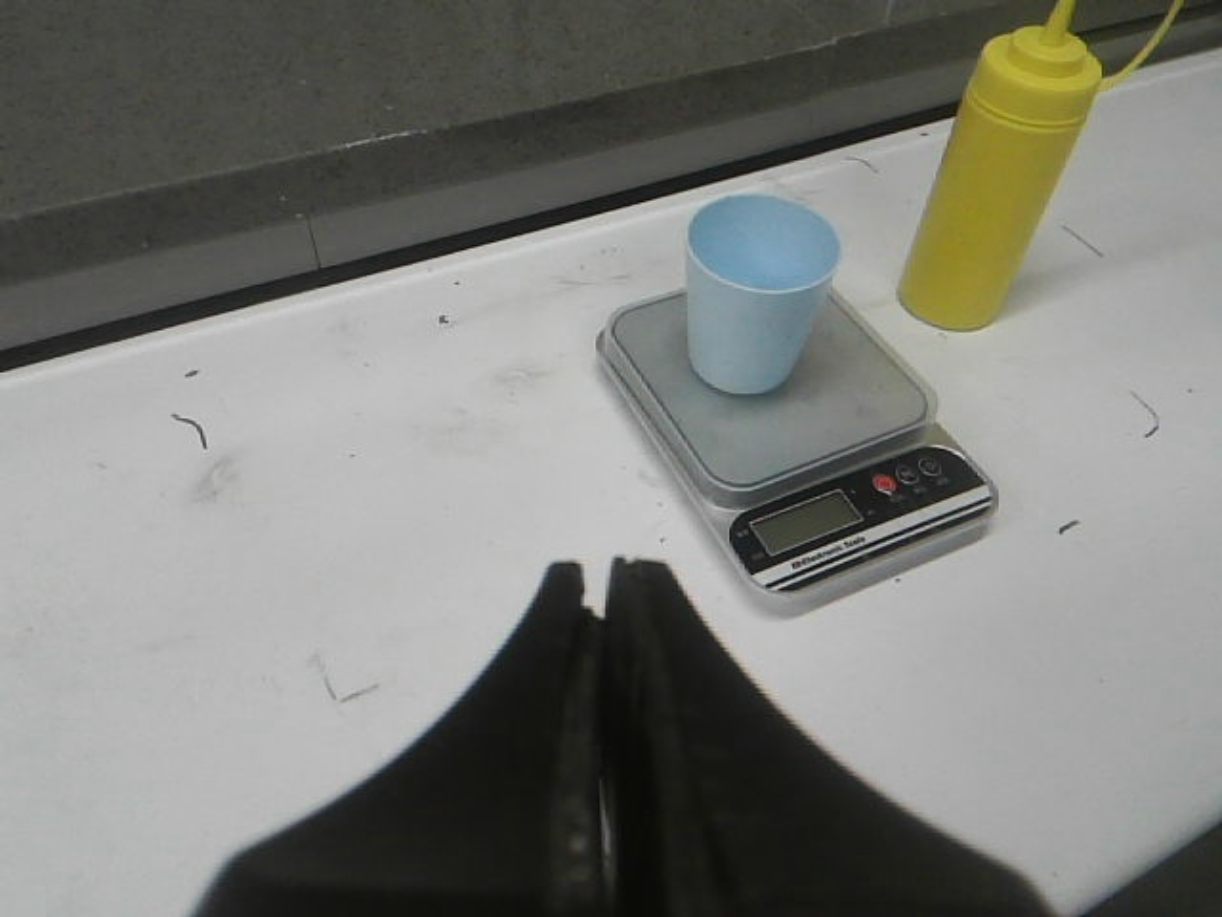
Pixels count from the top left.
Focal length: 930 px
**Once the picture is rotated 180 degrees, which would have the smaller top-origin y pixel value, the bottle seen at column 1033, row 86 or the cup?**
the cup

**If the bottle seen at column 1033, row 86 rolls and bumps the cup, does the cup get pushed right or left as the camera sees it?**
left

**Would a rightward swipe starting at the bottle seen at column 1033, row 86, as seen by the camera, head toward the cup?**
no

